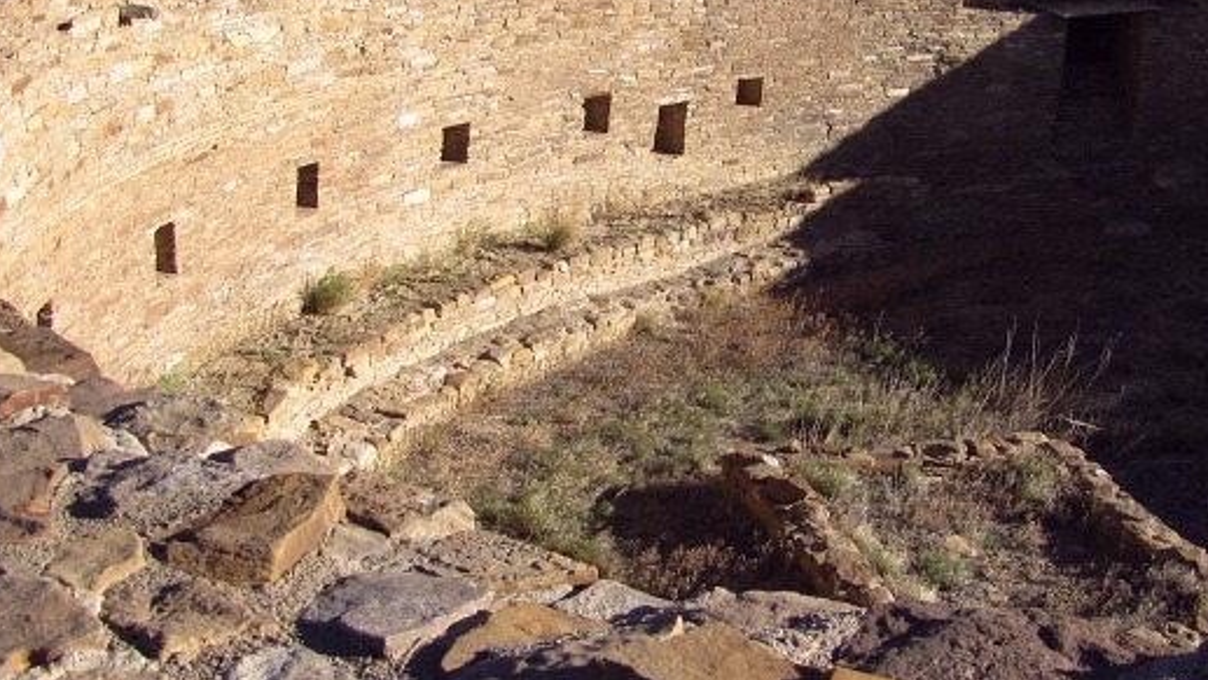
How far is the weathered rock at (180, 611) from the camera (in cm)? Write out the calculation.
Endpoints: (103, 603), (258, 625)
Physical span ≈ 35.6 cm
Span in the image = √((258 - 103)² + (625 - 603)²) = 157 px
Focal length ≈ 1650 px
Depth = focal length · physical span / span in the image = 1650 · 35.6 / 157 = 374.1 cm
